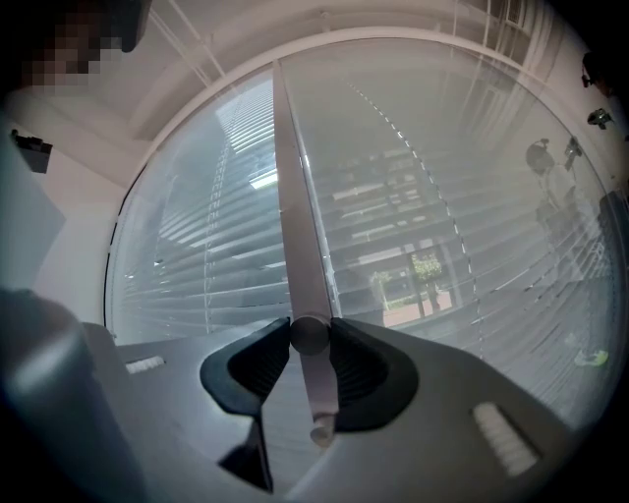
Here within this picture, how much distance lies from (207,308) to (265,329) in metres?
0.160

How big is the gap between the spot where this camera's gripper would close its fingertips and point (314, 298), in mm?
17

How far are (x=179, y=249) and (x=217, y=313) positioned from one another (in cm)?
17.1

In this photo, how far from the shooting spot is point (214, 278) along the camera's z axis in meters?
0.187

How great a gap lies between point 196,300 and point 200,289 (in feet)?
0.067

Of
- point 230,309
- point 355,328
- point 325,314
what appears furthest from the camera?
point 230,309

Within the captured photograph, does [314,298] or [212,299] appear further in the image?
[212,299]

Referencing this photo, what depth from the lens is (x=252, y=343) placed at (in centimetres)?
6.5

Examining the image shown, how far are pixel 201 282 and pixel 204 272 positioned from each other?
0.053ft

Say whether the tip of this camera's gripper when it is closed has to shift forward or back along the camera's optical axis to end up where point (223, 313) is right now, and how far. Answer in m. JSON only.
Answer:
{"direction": "forward", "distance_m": 0.063}

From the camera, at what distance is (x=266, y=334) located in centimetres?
7.7

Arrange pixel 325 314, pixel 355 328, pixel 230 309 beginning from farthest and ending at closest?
pixel 230 309 > pixel 325 314 > pixel 355 328

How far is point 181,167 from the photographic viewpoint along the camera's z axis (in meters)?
0.341

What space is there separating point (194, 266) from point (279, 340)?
21.2 centimetres

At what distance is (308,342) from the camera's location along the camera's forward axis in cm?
9.9

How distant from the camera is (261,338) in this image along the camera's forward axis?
0.235 feet

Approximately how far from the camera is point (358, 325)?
0.081 m

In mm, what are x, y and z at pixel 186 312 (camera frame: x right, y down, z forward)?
(-210, 111, 193)

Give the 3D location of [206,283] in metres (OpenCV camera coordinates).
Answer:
(-0.154, 0.054, 0.190)

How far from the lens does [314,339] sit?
99 mm

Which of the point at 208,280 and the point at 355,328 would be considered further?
the point at 208,280

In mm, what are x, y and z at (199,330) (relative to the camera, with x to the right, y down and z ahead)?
(-172, 128, 177)

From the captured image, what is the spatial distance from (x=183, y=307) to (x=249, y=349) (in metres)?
0.239

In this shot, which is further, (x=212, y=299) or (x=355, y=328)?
(x=212, y=299)

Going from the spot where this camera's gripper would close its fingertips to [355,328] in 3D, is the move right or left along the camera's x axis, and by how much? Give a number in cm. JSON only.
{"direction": "right", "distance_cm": 3.2}

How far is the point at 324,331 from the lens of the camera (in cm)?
9.8

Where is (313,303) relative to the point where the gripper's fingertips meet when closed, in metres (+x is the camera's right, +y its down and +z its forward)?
(0.008, -0.010, 0.003)
